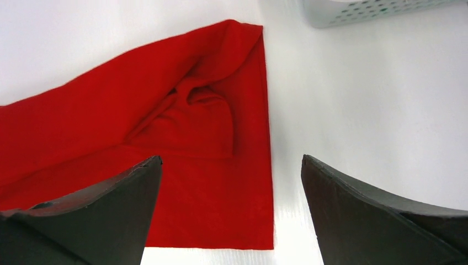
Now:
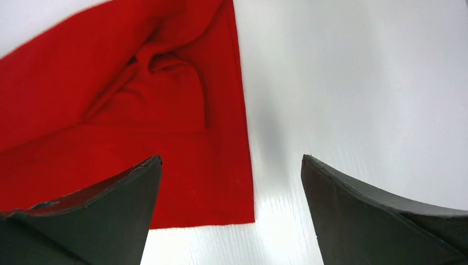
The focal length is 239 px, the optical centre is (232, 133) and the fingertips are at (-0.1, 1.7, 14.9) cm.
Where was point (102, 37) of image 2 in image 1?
[150, 71]
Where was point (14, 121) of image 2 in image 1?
[67, 138]
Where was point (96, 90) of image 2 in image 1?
[139, 116]
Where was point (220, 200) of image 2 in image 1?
[242, 224]
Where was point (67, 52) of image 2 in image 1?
[118, 82]
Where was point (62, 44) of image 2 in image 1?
[116, 75]
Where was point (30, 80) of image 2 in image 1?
[86, 104]
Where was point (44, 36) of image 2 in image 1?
[101, 68]
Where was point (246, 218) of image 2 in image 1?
[265, 244]
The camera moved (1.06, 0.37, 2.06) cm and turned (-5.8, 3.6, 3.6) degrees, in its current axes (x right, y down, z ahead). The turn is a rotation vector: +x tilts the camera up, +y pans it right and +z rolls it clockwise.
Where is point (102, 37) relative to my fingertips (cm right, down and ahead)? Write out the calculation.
Same point in image 1: (150, 71)
Lens distortion: small
Without the rotation = (150, 71) rotated by (5.8, -3.6, -3.6) degrees = (125, 49)
Disparity in x = 125 - 102 = 23 px
Pixels from centre = 125 - 232 = -107 px
Depth = (focal length * move right - pixels from centre * move ahead) / disparity = (239 * 1.06 - (-107) * 2.06) / 23 = (253.34 - (-220.42)) / 23 = 473.76 / 23 = 20.6 cm
Right of the camera ≈ -11.3 cm
Down from the camera ≈ -8.4 cm
Offset = (right, down, depth) - fingertips = (-11.3, -8.4, 20.6) - (-0.1, 1.7, 14.9) = (-11.2, -10.1, 5.7) cm
Between the fingers? no
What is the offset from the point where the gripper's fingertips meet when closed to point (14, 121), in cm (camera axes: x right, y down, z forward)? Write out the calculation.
Same point in image 1: (67, 138)
Lens distortion: small
Without the rotation = (67, 138) rotated by (5.8, -3.6, -3.6) degrees = (44, 125)
Disparity in x = 44 - 14 = 30 px
Pixels from centre = 44 - 232 = -188 px
Depth = (focal length * move right - pixels from centre * move ahead) / disparity = (239 * 1.06 - (-188) * 2.06) / 30 = (253.34 - (-387.28)) / 30 = 640.62 / 30 = 21.4 cm
Right of the camera ≈ -19.8 cm
Down from the camera ≈ -1.1 cm
Offset = (right, down, depth) - fingertips = (-19.8, -1.1, 21.4) - (-0.1, 1.7, 14.9) = (-19.7, -2.8, 6.5) cm
Between the fingers? no
